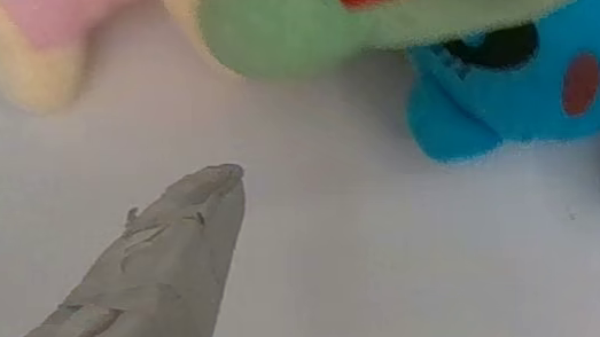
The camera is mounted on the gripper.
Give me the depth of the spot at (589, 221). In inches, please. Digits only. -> 10.3
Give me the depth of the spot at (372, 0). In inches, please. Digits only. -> 7.4
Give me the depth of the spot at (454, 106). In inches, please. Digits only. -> 9.8
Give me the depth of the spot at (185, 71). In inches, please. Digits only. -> 11.5
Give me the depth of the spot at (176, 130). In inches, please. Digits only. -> 11.1
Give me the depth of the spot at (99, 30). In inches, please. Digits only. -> 11.8
